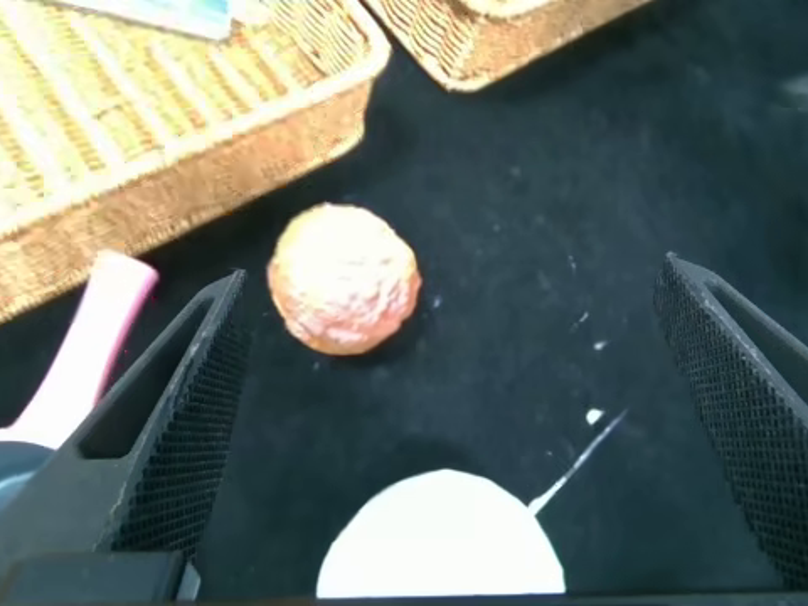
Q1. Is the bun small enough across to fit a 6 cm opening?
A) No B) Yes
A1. A)

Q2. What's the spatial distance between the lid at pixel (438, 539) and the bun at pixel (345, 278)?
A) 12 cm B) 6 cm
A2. A)

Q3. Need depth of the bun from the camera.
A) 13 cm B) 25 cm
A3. B)

